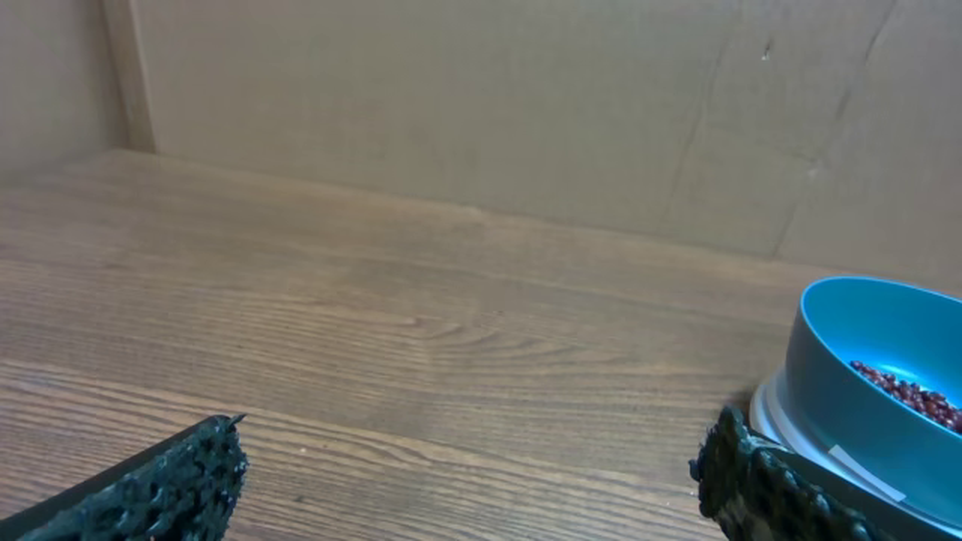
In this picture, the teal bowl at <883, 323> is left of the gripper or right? right
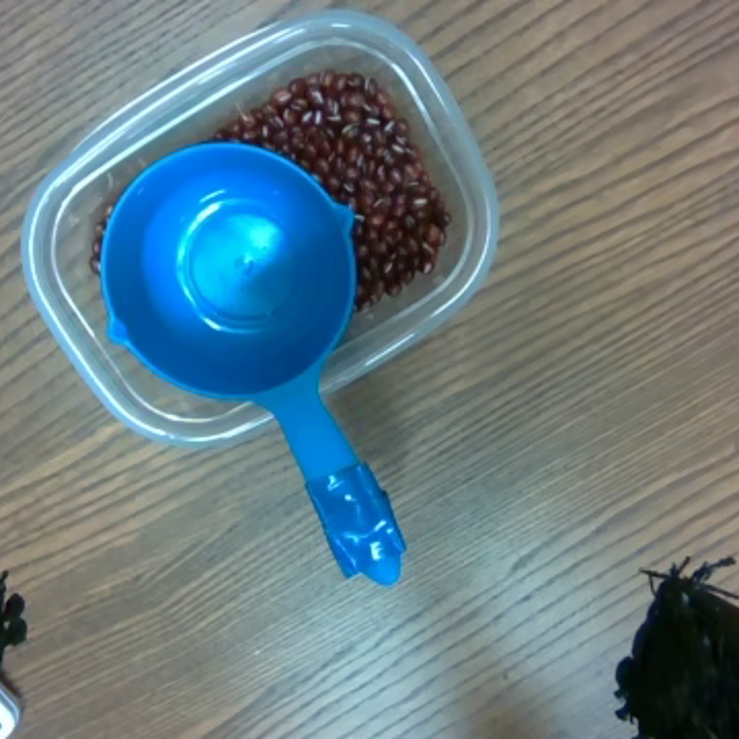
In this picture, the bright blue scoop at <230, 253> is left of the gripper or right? left
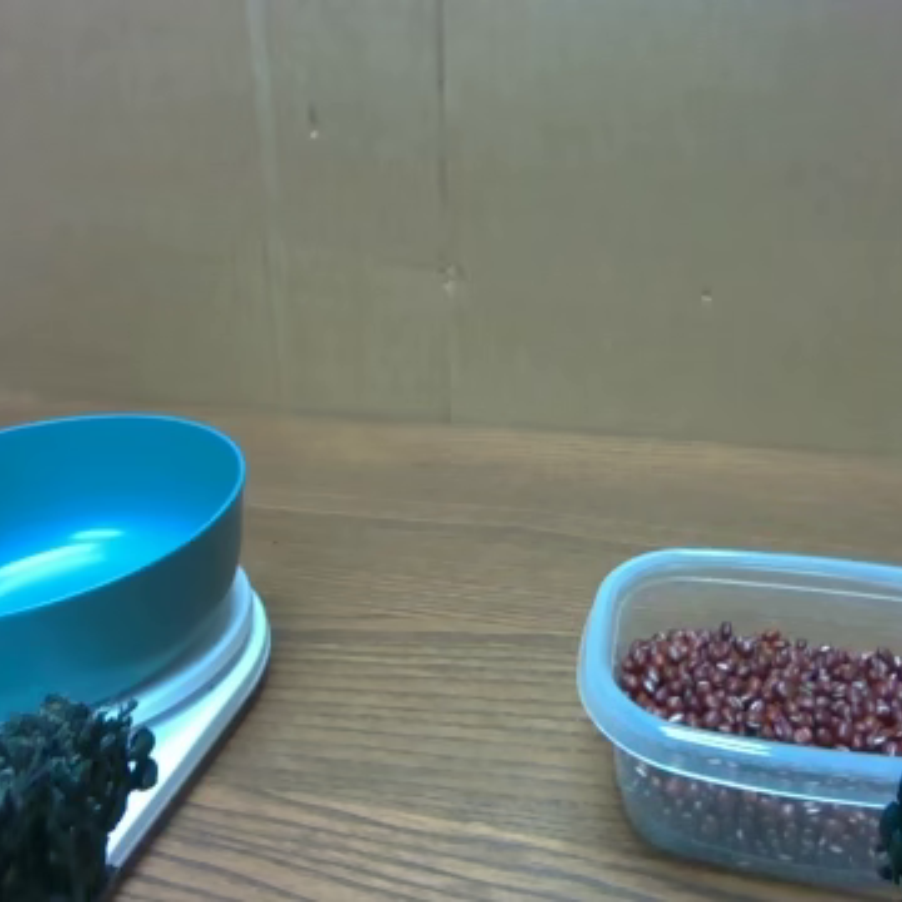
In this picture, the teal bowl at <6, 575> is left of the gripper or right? left
